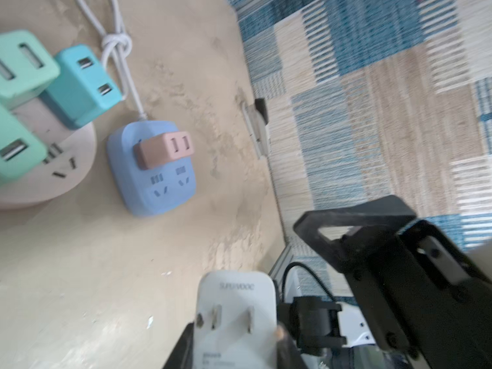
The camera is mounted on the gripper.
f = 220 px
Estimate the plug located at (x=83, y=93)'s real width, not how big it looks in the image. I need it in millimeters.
The plug located at (x=83, y=93): about 48 millimeters.
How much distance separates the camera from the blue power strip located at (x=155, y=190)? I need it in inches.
It's roughly 9.6 inches from the lens.
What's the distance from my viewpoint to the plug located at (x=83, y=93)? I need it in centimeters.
It's about 15.1 centimeters away.
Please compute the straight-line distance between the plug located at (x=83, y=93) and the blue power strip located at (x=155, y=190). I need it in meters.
My estimate is 0.113 meters.
